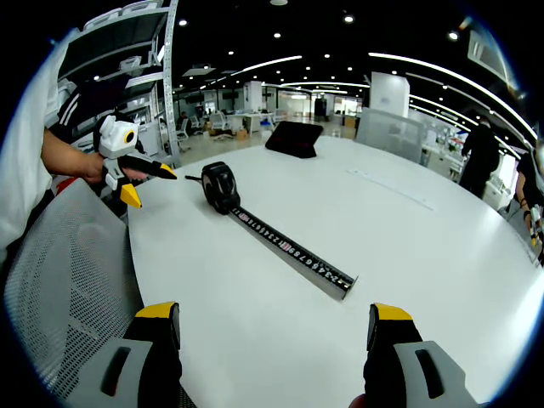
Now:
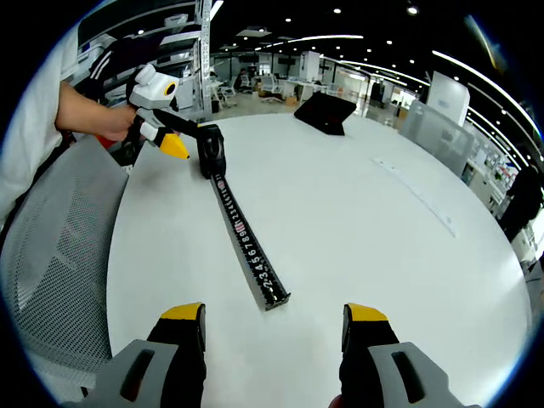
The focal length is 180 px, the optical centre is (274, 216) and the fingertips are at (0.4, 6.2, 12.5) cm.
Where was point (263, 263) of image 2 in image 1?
[323, 266]
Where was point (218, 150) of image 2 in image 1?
[232, 185]
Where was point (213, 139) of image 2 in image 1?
[228, 175]
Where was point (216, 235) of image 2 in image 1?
[263, 259]
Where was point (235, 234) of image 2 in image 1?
[286, 252]
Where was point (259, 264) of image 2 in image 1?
[320, 268]
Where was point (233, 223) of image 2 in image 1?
[278, 245]
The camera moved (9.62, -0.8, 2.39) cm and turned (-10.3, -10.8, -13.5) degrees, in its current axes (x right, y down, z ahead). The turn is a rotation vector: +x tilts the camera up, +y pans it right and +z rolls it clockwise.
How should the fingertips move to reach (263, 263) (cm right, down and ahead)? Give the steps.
Same point in image 1: (323, 266)
Lens distortion: small
With the camera's turn undone = (323, 266) rotated by (10.3, 10.8, 13.5) degrees = (349, 249)
Disparity in x = 349 - 263 = 86 px
Pixels from centre = 349 - 274 = 75 px
Depth = (focal length * move right - pixels from centre * move ahead) / disparity = (180 * 9.62 - 75 * 2.39) / 86 = (1731.6 - 179.25) / 86 = 1552.35 / 86 = 18.1 cm
Right of the camera: about -1.2 cm
Down from the camera: about 4.9 cm
Offset = (right, down, depth) - fingertips = (-1.2, 4.9, 18.1) - (0.4, 6.2, 12.5) = (-1.6, -1.3, 5.6) cm
Would the fingertips close on that exact spot? no
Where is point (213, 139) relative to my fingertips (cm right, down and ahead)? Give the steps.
Same point in image 1: (228, 175)
Lens distortion: too large to triangulate
Estimated depth: about 26.2 cm
Right of the camera: about -9.9 cm
Down from the camera: about -12.4 cm
Offset = (right, down, depth) - fingertips = (-9.9, -12.4, 26.2) - (0.4, 6.2, 12.5) = (-10.3, -18.6, 13.7) cm
Would the fingertips close on that exact spot? no
